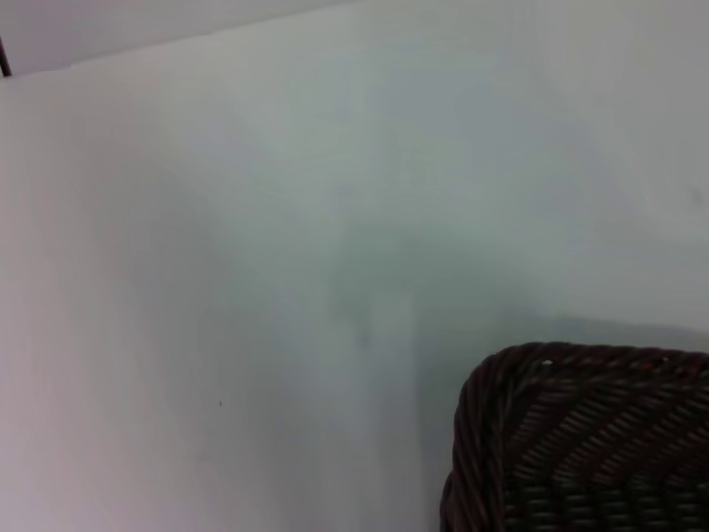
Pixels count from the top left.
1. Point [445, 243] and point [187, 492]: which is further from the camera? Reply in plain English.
Point [445, 243], by depth.
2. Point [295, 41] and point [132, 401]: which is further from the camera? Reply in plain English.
Point [295, 41], by depth.
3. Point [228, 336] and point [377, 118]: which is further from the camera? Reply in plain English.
Point [377, 118], by depth.
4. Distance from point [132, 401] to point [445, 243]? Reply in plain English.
About 18.2 centimetres, straight-line.
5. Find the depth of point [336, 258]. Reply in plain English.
I'd estimate 35.5 centimetres.
